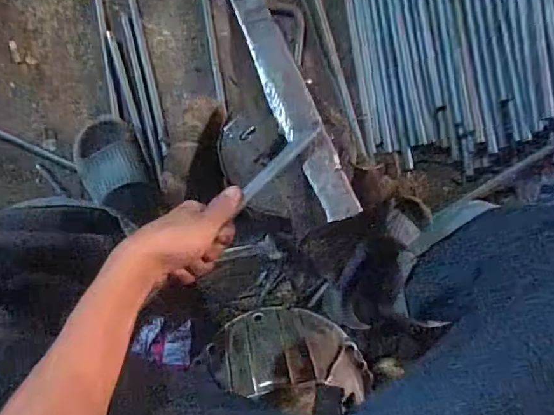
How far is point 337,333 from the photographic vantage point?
0.81 m

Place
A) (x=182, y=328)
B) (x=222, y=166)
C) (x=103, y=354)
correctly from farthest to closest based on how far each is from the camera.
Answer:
(x=182, y=328)
(x=222, y=166)
(x=103, y=354)

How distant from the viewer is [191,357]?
81.2 centimetres

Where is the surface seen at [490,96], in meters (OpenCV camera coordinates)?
(0.374, -0.193, 0.858)

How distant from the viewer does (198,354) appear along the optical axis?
2.646 ft

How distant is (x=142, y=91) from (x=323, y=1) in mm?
377

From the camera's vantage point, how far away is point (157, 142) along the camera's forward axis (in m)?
0.82

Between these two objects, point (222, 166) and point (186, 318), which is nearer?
point (222, 166)

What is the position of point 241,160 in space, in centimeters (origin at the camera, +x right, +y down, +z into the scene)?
(-5.3, -6.5, 66.6)

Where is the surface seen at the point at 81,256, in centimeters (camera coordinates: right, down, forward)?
(-23.2, 5.9, 53.0)

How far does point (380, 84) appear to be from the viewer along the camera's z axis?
0.88 meters

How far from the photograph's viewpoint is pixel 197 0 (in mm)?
872

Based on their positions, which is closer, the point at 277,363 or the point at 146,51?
the point at 277,363

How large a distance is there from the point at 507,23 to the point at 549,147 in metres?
0.23

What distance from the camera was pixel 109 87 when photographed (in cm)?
82.5

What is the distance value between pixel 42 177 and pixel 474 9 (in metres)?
0.82

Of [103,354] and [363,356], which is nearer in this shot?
[103,354]

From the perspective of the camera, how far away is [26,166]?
31.42 inches

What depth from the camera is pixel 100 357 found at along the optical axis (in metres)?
0.33

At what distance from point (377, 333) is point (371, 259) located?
0.13 metres

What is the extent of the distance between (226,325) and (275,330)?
0.11 m

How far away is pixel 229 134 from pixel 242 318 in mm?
341

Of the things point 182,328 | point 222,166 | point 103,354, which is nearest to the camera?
point 103,354
